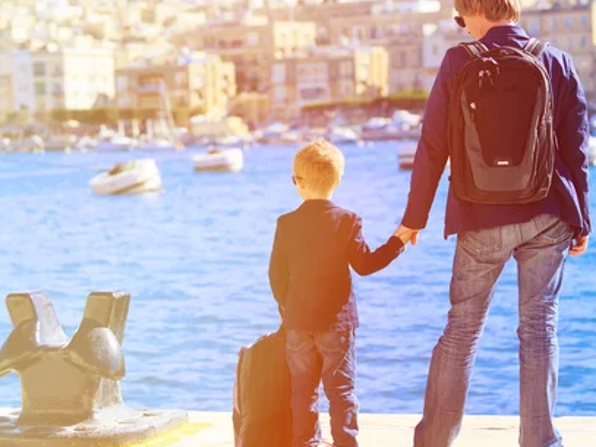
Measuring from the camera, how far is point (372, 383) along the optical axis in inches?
463

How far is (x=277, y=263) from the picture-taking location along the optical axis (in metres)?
3.97

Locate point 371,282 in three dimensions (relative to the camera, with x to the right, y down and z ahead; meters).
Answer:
(0.98, 0.78, 22.59)

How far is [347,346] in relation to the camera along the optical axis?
12.9 feet

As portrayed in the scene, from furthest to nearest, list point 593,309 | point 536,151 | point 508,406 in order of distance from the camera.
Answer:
point 593,309, point 508,406, point 536,151

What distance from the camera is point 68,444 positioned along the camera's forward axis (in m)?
4.15

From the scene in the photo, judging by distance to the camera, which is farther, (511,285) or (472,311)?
(511,285)

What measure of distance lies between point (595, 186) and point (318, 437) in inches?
1759

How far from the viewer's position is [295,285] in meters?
3.93

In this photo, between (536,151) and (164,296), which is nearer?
(536,151)

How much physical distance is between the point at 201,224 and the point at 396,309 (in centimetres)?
1930

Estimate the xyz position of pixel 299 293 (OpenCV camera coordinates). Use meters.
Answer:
(0.00, 0.16, 3.92)

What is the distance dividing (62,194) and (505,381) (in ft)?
138

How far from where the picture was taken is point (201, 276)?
24525 millimetres

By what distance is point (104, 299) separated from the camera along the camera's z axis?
427 centimetres

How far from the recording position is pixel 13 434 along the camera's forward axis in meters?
4.16

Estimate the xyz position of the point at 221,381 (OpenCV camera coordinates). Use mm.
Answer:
(-540, 1121, 11998)

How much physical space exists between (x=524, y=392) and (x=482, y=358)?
9.01m

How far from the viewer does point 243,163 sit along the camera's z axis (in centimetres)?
7107

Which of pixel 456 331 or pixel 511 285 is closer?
pixel 456 331

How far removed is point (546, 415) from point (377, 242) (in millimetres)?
25922

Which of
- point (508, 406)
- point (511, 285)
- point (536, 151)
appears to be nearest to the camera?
point (536, 151)

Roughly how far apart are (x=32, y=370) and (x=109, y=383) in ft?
0.64
